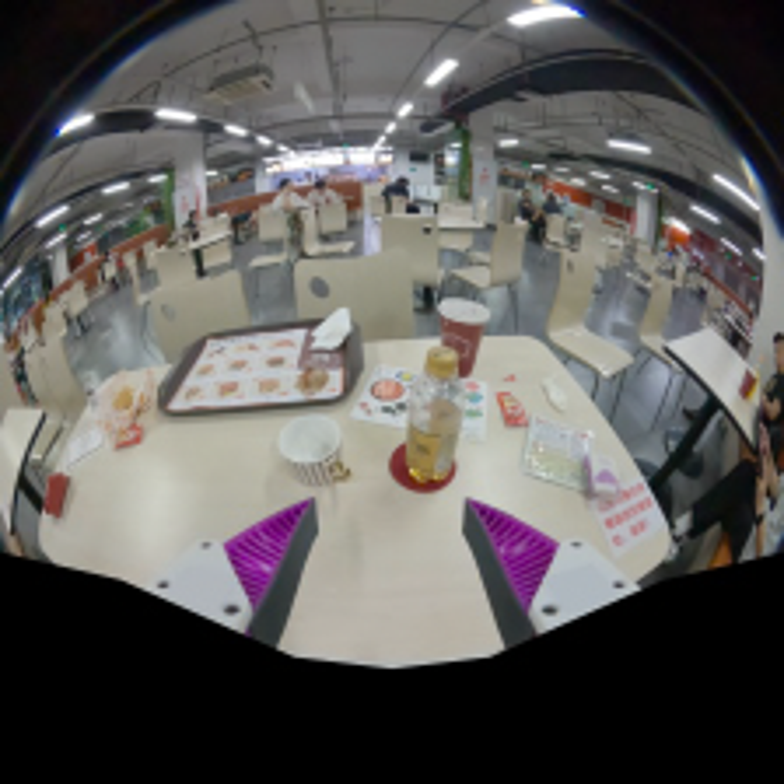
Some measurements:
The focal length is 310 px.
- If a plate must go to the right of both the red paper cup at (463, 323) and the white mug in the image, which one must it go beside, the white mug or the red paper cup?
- the red paper cup
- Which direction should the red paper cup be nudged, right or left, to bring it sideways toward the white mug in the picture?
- left
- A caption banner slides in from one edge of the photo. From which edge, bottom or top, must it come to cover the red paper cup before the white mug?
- top
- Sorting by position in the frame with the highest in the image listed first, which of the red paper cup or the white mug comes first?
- the red paper cup
